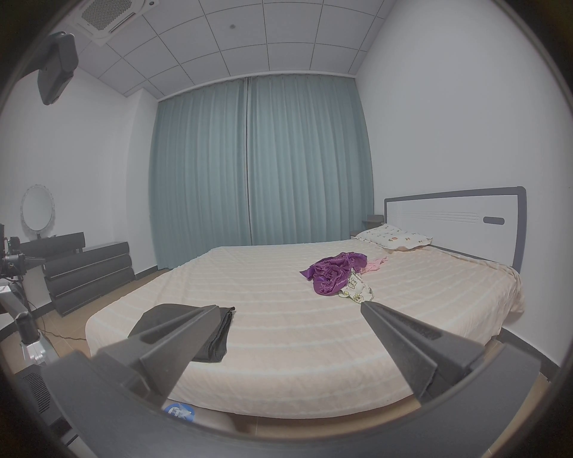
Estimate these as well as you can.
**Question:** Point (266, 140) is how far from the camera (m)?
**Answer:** 1.853

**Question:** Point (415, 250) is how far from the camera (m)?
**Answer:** 0.996

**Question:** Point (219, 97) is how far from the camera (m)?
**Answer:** 1.754

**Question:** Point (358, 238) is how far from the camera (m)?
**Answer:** 1.594

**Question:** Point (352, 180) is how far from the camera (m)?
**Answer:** 1.932

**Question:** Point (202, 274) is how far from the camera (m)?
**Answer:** 0.858

